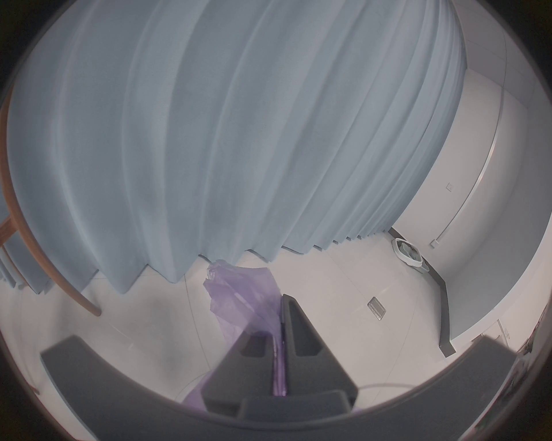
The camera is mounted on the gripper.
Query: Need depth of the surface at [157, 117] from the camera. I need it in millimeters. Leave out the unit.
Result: 140
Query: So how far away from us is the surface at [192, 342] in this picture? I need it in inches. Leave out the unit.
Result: 12.5
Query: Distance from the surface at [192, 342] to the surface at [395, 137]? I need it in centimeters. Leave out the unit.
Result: 105.9
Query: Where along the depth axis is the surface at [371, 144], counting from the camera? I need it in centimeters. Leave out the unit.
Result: 44.0
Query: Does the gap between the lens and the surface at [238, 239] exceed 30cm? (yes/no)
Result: yes
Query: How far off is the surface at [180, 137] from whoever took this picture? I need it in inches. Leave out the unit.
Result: 7.8
